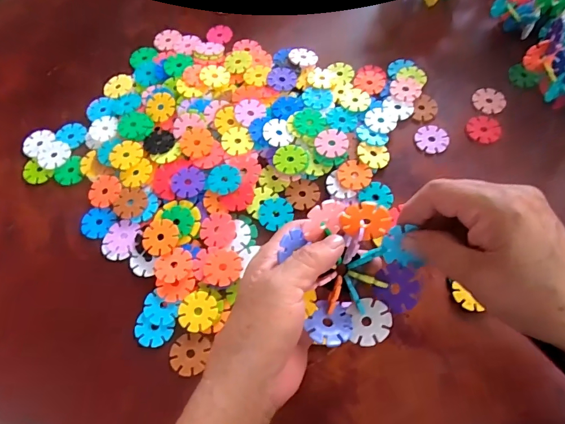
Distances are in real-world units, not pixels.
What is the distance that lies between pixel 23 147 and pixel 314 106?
0.980 ft

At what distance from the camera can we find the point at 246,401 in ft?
0.711

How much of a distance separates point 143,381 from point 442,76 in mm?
411

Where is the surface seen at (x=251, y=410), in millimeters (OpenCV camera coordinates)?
(-17, 107, 219)

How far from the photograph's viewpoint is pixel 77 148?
1.353 feet

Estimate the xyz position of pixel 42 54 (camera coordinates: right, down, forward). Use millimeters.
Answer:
(-279, -183, 473)

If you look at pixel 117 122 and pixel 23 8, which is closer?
pixel 117 122

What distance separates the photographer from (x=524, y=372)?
30.3cm

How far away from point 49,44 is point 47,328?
0.338 meters

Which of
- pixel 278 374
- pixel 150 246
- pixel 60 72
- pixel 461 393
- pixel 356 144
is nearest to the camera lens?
pixel 278 374

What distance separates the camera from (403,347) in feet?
1.050

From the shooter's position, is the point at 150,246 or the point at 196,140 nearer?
the point at 150,246

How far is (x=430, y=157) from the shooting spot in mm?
392

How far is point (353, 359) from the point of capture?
316mm

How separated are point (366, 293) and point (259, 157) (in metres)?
0.182

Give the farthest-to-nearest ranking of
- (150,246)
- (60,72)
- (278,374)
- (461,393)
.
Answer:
(60,72)
(150,246)
(461,393)
(278,374)

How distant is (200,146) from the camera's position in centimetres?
39.3

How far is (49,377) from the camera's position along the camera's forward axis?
12.43 inches

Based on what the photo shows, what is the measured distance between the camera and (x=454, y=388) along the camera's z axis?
0.999 ft

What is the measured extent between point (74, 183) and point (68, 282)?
10.1 cm

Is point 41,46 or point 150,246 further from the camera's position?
point 41,46

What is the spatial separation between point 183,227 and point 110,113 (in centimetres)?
16.1

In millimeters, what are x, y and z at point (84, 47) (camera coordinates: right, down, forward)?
(-232, -194, 477)
